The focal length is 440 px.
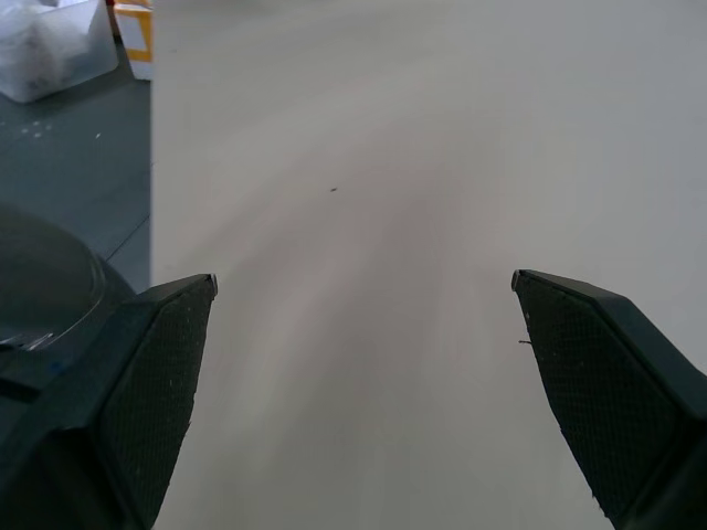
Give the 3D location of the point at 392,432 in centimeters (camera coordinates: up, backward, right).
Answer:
(-4.1, -10.5, 1.1)

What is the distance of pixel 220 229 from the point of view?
144mm

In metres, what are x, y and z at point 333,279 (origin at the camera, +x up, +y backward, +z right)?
(-0.006, -0.135, -0.005)

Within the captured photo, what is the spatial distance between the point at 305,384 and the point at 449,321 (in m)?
0.045

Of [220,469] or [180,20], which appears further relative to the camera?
[180,20]

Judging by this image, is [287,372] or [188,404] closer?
[188,404]

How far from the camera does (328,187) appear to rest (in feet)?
0.536

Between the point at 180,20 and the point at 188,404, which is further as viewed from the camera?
the point at 180,20

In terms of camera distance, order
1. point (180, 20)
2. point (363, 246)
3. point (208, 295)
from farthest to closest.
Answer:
point (180, 20), point (363, 246), point (208, 295)

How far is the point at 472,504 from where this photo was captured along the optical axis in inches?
3.39

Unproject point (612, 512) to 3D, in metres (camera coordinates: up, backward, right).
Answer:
(-0.040, -0.068, 0.041)

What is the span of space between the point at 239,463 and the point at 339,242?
7.6 centimetres

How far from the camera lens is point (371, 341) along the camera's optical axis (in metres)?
0.122

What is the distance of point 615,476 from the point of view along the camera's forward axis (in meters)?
0.067

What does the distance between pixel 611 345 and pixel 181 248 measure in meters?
0.116

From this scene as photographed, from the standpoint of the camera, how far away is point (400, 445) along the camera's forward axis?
0.337ft

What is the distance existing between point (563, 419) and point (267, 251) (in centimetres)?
9.4

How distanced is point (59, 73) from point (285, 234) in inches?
51.61

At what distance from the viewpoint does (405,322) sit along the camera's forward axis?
127 millimetres

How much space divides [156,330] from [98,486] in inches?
0.90

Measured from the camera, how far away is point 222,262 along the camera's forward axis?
134 millimetres

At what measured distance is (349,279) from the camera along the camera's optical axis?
0.136m

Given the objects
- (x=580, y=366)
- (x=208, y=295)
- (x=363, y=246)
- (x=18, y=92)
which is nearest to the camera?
(x=580, y=366)
